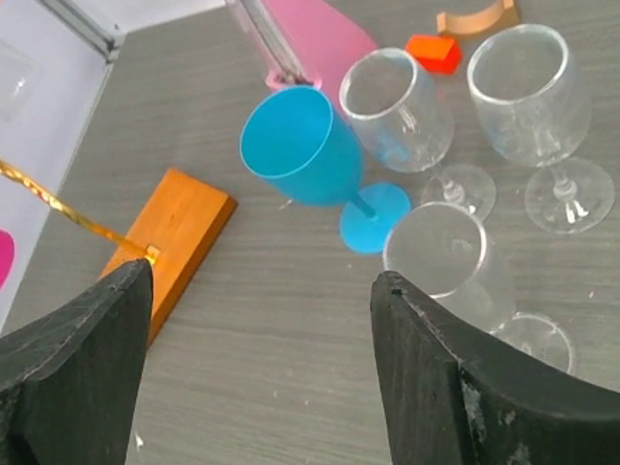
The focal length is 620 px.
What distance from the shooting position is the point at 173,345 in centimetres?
65.8

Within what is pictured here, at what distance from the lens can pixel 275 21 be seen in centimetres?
56.9

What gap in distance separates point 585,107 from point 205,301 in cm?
42.3

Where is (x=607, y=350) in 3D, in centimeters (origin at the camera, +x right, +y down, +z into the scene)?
(21.1, 8.4, 45.1)

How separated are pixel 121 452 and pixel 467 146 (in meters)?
0.510

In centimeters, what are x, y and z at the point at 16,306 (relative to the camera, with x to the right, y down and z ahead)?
(-41.1, 10.4, 83.4)

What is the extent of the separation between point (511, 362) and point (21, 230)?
0.921m

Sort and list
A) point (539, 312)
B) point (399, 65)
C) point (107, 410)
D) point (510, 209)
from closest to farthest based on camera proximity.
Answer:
point (107, 410) → point (399, 65) → point (539, 312) → point (510, 209)

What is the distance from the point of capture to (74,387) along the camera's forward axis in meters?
0.090

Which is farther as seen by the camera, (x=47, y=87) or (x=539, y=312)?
(x=47, y=87)

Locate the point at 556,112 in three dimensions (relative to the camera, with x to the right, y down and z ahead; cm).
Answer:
(14.6, -7.1, 37.0)

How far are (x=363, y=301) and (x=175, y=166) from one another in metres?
0.347

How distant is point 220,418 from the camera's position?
589mm

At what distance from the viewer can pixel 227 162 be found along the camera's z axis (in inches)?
29.06

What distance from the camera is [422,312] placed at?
0.367 feet

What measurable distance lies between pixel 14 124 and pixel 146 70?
0.743 feet

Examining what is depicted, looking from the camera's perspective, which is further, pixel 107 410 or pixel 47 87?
pixel 47 87

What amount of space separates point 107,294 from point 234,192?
59.8 cm

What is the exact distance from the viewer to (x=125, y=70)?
37.55 inches

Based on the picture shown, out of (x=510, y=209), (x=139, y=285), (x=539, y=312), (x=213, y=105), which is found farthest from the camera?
(x=213, y=105)

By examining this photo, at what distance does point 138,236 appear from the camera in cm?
73.1

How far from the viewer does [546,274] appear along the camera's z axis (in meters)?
0.495

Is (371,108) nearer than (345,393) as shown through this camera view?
Yes
